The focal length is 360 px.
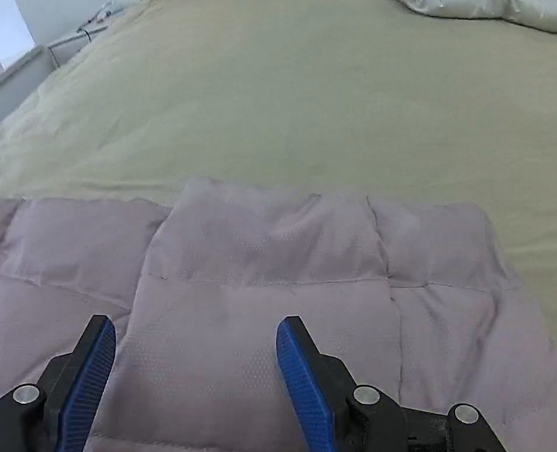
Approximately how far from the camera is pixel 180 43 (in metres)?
0.683

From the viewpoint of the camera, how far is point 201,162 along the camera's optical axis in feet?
1.185

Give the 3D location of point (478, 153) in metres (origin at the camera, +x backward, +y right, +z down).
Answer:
(-0.334, 0.215, -0.074)

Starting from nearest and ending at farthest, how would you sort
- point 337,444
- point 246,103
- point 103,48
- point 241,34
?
point 337,444 → point 246,103 → point 241,34 → point 103,48

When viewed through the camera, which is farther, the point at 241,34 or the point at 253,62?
the point at 241,34

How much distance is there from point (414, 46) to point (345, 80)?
208 mm

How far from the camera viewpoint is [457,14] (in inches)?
23.19

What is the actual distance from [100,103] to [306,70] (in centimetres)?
33.8

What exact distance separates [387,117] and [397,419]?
369 mm

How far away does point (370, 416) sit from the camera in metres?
0.072

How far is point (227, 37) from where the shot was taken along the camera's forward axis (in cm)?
66.2

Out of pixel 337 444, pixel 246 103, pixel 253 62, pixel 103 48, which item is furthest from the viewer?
pixel 103 48

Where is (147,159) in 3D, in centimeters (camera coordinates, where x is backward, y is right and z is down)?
(-38.1, -14.4, -7.6)

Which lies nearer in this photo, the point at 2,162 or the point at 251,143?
the point at 251,143

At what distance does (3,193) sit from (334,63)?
511mm

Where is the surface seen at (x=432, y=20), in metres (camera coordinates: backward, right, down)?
(-0.653, 0.364, -0.438)

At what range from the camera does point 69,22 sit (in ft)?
4.895

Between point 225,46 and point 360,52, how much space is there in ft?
0.835

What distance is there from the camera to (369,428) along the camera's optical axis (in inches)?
2.69

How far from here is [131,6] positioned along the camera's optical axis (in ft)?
4.716

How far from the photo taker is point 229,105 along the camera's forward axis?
445 millimetres

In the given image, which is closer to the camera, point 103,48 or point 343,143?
point 343,143

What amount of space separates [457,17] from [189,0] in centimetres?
88.2
